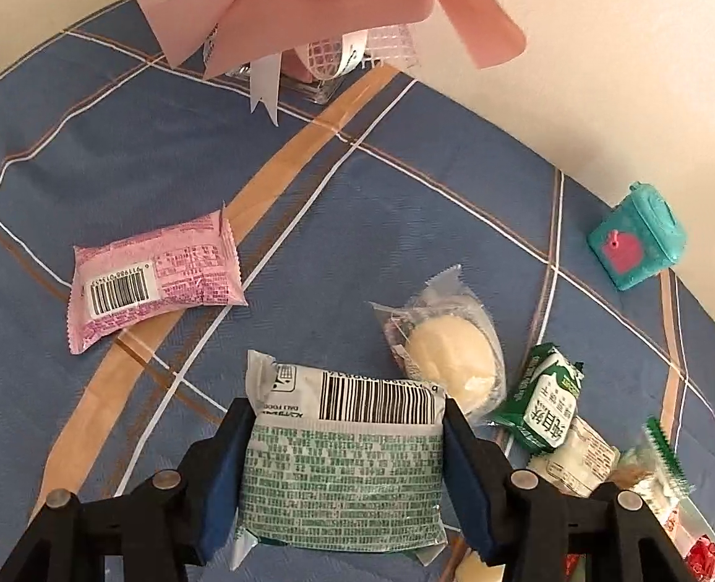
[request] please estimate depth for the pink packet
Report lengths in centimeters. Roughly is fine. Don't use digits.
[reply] Seventeen centimetres.
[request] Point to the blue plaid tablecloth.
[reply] (33,194)
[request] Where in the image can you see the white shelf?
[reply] Not in this picture.
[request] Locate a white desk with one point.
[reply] Not in view.
